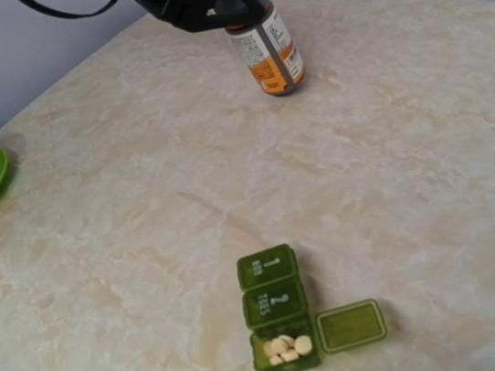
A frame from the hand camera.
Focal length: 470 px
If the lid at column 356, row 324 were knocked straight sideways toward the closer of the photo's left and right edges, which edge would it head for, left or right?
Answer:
right
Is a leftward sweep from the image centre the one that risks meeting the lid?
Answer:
no
